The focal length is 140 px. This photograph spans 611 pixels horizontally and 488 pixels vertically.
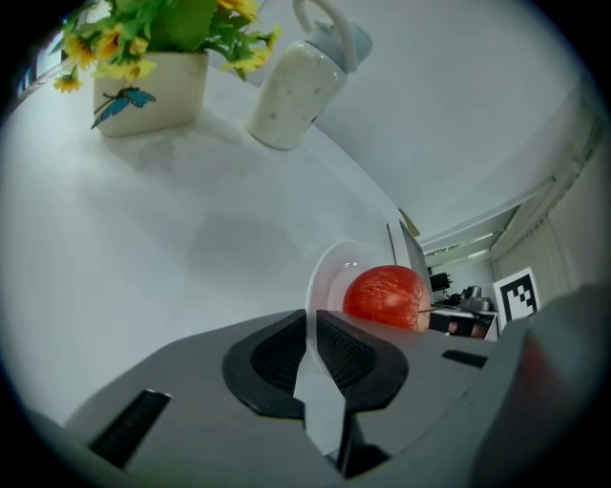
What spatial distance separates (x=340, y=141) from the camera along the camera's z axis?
1.505 ft

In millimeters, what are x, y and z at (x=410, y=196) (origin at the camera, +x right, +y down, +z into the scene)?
(607, -278, 728)

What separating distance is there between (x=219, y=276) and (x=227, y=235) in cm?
3.3

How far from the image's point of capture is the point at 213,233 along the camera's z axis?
3.98 inches

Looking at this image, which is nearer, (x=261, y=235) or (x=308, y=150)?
(x=261, y=235)

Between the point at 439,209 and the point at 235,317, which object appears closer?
the point at 235,317

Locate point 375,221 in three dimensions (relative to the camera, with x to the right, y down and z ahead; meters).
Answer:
(0.159, -0.052, 0.321)

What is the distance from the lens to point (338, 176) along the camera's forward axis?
27.5cm

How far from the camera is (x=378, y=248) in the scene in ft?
0.92

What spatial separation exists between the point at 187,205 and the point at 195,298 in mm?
71

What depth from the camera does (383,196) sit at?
0.48m

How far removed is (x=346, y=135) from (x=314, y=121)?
0.12m

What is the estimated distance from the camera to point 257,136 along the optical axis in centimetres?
15.8

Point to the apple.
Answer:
(387, 296)

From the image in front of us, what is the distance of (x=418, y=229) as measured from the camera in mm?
1094

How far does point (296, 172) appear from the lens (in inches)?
7.49

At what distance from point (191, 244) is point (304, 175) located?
0.17 meters

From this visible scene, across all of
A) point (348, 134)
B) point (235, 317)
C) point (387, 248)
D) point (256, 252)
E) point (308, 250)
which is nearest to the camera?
point (235, 317)
